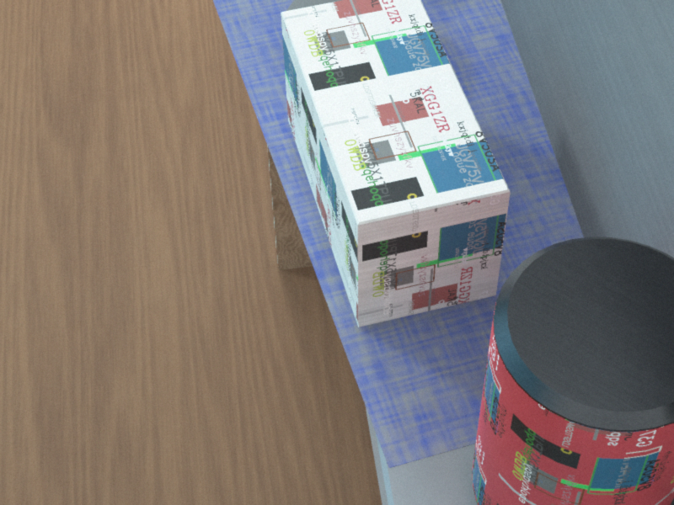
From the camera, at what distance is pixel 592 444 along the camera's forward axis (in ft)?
1.280

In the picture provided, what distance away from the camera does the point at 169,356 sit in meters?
1.397

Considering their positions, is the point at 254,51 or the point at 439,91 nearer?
the point at 439,91

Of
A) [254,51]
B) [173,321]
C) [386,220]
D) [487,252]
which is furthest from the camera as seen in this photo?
[173,321]

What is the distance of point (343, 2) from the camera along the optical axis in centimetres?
55.6

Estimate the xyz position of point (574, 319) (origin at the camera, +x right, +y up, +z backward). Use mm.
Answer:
(74, -21, -401)

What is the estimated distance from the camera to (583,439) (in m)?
0.389

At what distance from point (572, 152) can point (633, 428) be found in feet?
0.674

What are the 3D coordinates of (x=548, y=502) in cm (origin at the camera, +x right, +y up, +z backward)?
(7.0, -8.3, -42.7)

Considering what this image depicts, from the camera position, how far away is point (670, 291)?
407 millimetres

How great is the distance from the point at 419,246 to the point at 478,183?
34mm

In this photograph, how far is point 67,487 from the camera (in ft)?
4.267

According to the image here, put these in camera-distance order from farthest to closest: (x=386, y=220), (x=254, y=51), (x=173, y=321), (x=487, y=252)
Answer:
(x=173, y=321)
(x=254, y=51)
(x=487, y=252)
(x=386, y=220)

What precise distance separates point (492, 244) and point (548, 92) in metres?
0.110

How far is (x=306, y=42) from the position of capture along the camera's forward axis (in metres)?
0.541

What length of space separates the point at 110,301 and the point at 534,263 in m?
1.078

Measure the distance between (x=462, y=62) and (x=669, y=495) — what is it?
0.267 meters

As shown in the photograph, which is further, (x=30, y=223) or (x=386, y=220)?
(x=30, y=223)

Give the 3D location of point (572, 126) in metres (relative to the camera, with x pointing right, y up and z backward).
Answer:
(0.102, 0.055, -0.556)

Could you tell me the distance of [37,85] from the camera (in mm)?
1658

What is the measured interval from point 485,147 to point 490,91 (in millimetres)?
123

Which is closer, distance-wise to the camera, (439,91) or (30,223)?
(439,91)

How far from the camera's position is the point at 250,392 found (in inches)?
53.79
